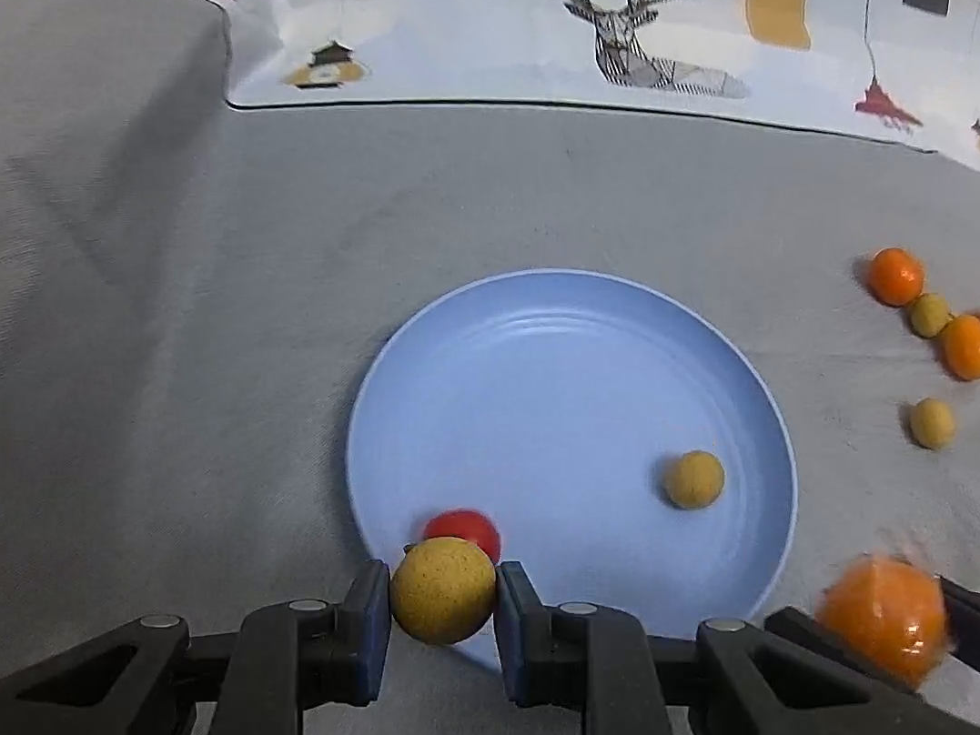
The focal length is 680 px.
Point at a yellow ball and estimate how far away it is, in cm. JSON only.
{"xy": [442, 592], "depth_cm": 12.9}
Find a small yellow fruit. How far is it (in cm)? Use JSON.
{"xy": [693, 478], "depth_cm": 27.7}
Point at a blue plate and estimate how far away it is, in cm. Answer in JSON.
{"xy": [556, 350], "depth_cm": 32.3}
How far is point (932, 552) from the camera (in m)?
0.275
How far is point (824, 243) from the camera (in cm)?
38.0
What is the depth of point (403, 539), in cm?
27.0
